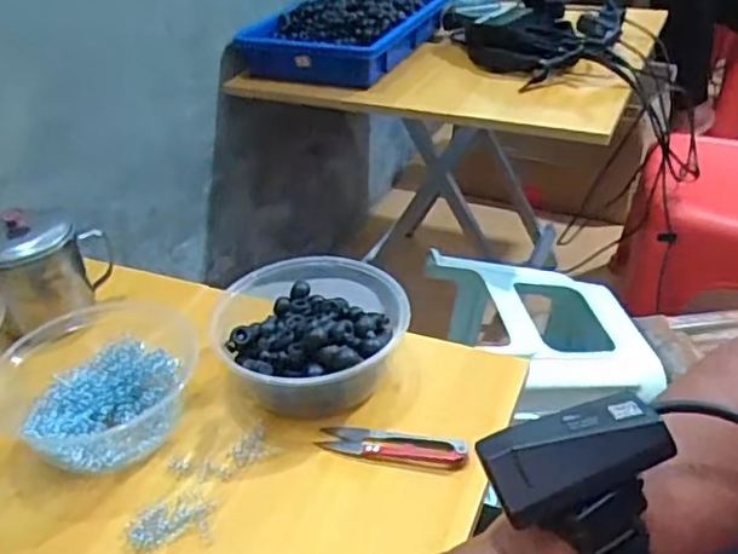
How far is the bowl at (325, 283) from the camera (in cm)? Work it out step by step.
Opposite edges: (210, 325), (409, 325)
Real size ≈ 15.2 cm
Size in pixels = 409 - 210 = 199 px
Focal length ≈ 690 px
Distance from the camera = focal length · real size / size in pixels = 690 · 15.2 / 199 = 52.7 cm
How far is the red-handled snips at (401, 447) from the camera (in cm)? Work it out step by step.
Opposite edges: (316, 442), (466, 462)
Real size ≈ 10.2 cm
Size in pixels = √((466 - 316)² + (462 - 442)²) = 151 px
Distance from the camera = focal length · real size / size in pixels = 690 · 10.2 / 151 = 46.6 cm
